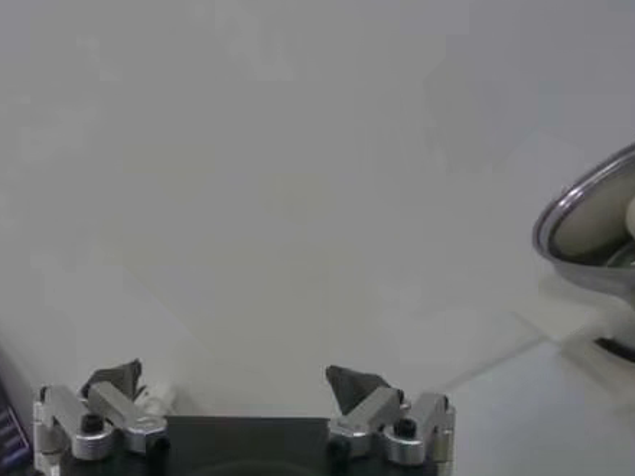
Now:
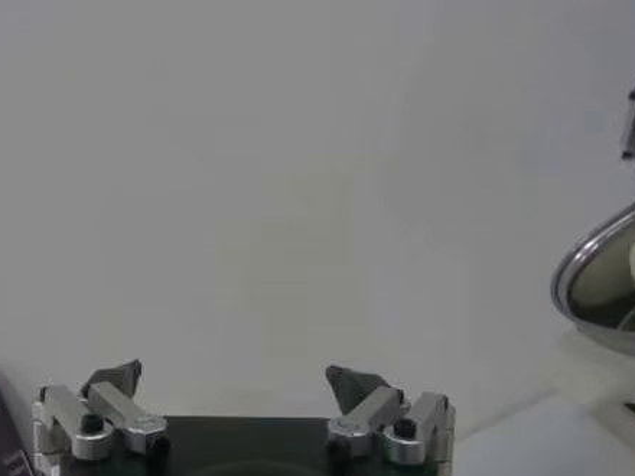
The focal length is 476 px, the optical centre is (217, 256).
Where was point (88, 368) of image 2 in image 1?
[75, 327]
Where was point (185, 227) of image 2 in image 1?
[171, 184]
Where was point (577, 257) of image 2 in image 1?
[561, 204]
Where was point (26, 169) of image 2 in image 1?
[8, 125]
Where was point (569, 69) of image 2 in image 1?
[560, 20]
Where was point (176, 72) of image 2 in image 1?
[161, 23]
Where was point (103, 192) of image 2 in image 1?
[87, 149]
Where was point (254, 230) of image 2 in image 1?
[241, 186]
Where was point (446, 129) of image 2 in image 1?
[435, 82]
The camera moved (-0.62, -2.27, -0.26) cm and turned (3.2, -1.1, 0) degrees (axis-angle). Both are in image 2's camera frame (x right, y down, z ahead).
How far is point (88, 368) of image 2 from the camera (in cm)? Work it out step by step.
Match in image 1: (75, 327)
Lens distortion: small
With the camera's turn undone = (75, 327) rotated by (-3.2, 1.1, 0) degrees = (84, 354)
Disparity in y = 354 − 368 = -14 px
Pixels from centre = 354 − 256 = 98 px
Depth = (focal length × move down − pixels from centre × move ahead) / disparity = (476 × (-2.27) − 98 × (-0.26)) / (-14) = (-1080.52 − (-25.48)) / (-14) = -1055.04 / (-14) = 75.4 cm
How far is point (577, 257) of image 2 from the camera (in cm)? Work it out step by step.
Match in image 1: (561, 204)
Lens distortion: small
With the camera's turn undone = (561, 204) rotated by (-3.2, 1.1, 0) degrees = (573, 230)
Disparity in y = 230 − 257 = -27 px
Pixels from centre = 230 − 256 = -26 px
Depth = (focal length × move down − pixels from centre × move ahead) / disparity = (476 × (-2.27) − (-26) × (-0.26)) / (-27) = (-1080.52 − 6.76) / (-27) = -1087.28 / (-27) = 40.3 cm
